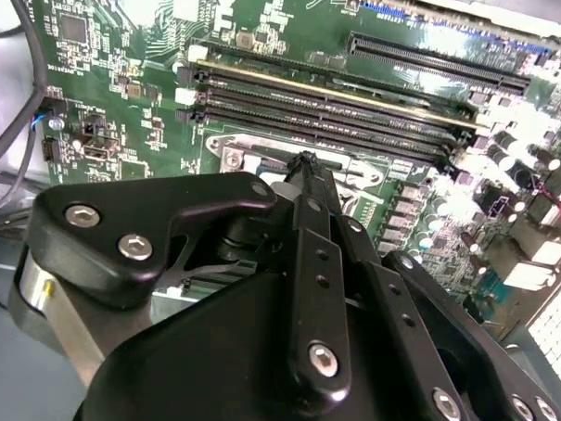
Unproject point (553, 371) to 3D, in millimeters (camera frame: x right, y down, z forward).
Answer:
(155, 91, 207)

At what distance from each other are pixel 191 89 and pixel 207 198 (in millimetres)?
96

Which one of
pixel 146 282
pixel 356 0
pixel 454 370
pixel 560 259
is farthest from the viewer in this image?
pixel 560 259

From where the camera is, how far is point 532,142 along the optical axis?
202 mm

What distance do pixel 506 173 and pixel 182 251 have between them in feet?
0.651

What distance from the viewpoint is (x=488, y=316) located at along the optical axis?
24.8 cm

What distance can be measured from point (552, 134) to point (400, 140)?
0.084 m

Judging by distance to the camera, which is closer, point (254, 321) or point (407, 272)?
point (254, 321)

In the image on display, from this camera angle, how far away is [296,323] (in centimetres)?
7.0

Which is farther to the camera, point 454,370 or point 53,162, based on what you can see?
point 53,162

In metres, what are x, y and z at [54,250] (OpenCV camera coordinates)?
(-0.043, 0.008, 0.070)

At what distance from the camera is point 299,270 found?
0.085m

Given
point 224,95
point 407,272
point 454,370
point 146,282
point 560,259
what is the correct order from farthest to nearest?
point 560,259 → point 224,95 → point 407,272 → point 454,370 → point 146,282

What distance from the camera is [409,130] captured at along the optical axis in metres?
0.197

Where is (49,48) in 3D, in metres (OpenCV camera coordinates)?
(-0.117, -0.082, 0.183)

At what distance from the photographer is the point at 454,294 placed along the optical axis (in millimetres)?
266

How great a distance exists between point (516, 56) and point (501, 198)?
7.8cm

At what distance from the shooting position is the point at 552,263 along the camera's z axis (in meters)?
0.211

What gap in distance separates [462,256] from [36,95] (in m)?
0.266

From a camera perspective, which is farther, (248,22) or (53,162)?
(53,162)

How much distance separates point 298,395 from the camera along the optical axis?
6.1cm

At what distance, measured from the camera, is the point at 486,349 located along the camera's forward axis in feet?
0.311

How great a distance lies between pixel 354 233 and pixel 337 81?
0.095 meters
